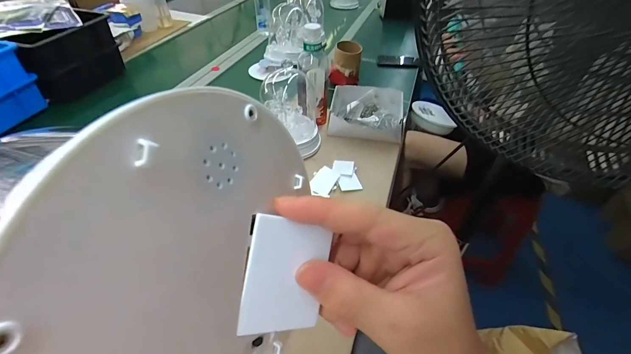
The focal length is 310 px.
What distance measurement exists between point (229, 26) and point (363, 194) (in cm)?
200.2

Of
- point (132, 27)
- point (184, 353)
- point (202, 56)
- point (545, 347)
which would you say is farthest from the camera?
point (202, 56)

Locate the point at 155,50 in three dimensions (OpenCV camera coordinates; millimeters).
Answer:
(-692, -547, 1336)

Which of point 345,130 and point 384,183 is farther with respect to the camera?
point 345,130

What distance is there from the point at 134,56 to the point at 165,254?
136.0 centimetres

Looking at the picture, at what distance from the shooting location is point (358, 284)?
15.6cm

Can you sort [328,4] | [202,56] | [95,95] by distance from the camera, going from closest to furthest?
1. [95,95]
2. [328,4]
3. [202,56]

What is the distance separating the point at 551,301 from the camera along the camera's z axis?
1335 millimetres

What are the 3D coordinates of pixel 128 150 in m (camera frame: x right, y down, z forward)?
(-0.054, -0.008, 0.090)

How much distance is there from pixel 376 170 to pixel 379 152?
58 mm

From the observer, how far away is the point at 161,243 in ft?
0.343

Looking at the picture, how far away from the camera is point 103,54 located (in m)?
0.986

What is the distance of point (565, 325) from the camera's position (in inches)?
50.06

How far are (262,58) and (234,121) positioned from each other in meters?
1.080

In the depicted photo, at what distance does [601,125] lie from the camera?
38.2 cm

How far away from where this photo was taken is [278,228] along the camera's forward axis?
149 mm

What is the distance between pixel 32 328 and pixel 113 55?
3.971ft

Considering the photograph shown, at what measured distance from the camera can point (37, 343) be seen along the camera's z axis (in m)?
0.073

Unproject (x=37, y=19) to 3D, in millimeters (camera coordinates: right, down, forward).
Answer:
(-815, -461, 905)

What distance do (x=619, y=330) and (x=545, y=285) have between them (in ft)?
0.868

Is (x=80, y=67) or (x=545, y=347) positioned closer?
(x=545, y=347)

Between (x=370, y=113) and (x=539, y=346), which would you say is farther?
(x=370, y=113)

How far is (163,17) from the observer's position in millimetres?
1401
